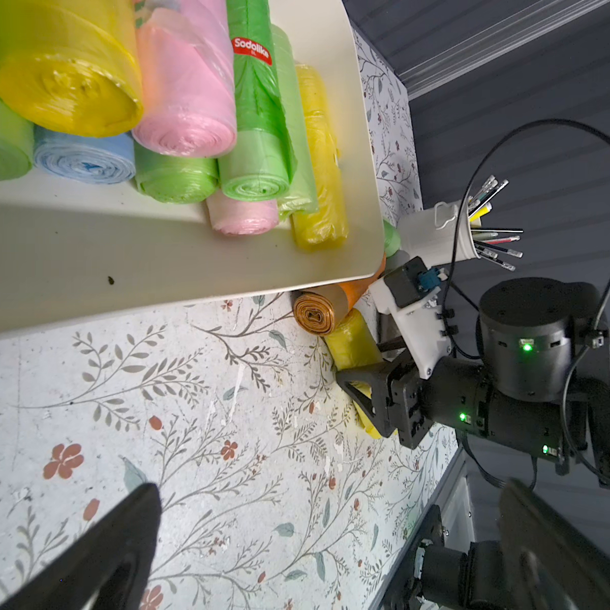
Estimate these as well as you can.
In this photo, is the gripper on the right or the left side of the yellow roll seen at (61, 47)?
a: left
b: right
b: right

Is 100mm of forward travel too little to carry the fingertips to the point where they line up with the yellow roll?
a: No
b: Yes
a: No

